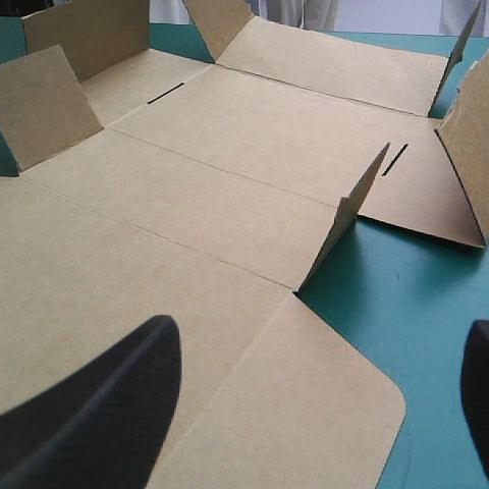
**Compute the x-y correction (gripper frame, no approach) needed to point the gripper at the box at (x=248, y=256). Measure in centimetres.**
Shift 5.3cm left and 8.4cm down.

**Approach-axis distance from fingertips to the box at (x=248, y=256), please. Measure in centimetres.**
Looks like 23.8cm.

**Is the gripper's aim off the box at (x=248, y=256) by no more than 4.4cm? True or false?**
False.

